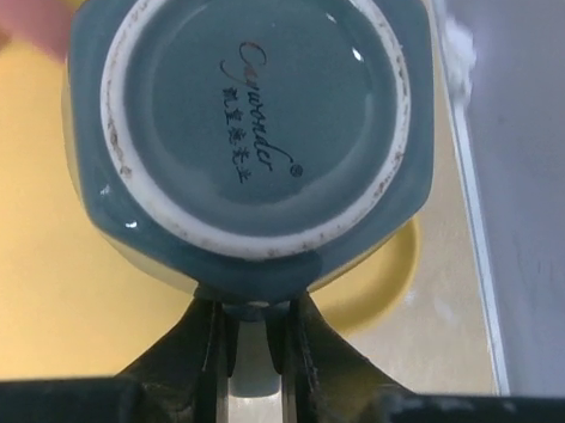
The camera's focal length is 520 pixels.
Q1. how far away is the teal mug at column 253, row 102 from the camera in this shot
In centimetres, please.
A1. The camera is 8.4 centimeters from the teal mug at column 253, row 102.

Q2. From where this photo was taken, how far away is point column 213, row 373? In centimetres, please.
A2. Roughly 8.3 centimeters from the viewpoint.

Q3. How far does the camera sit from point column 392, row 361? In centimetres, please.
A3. That's 20.9 centimeters.

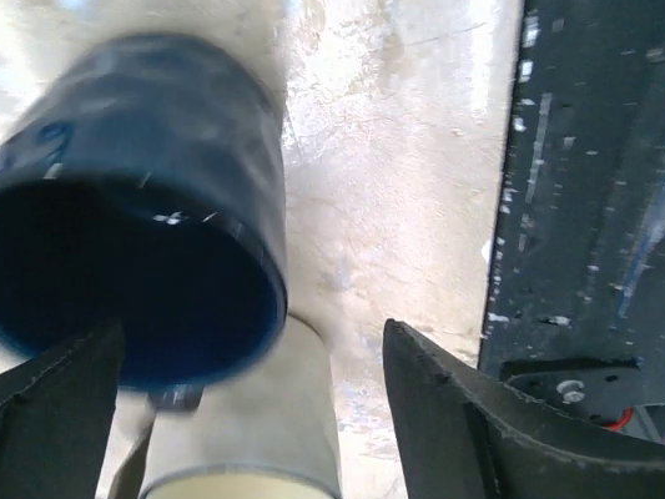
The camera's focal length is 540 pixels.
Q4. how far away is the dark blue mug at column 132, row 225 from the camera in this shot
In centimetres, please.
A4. The camera is 20.7 centimeters from the dark blue mug at column 132, row 225.

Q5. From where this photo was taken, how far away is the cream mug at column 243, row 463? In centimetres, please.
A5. Roughly 20.0 centimeters from the viewpoint.

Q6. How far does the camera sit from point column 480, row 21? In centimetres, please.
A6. That's 17.7 centimeters.

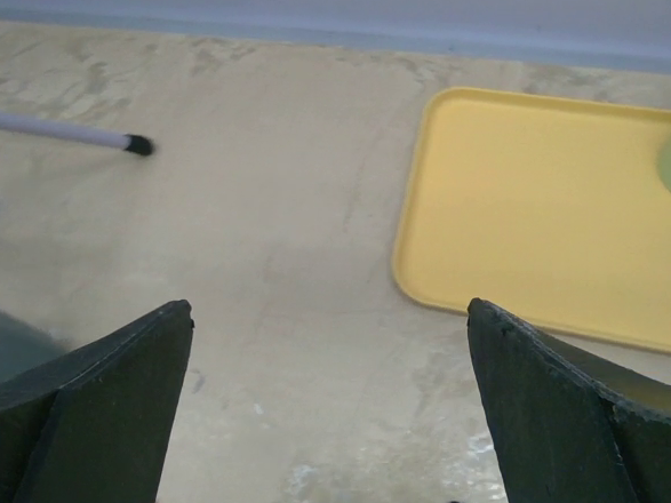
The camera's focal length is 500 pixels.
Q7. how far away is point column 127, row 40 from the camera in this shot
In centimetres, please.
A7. The camera is 57.0 centimeters from point column 127, row 40.

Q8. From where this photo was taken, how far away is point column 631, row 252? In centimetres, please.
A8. Roughly 40.0 centimeters from the viewpoint.

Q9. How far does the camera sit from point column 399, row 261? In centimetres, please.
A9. That's 41.7 centimeters.

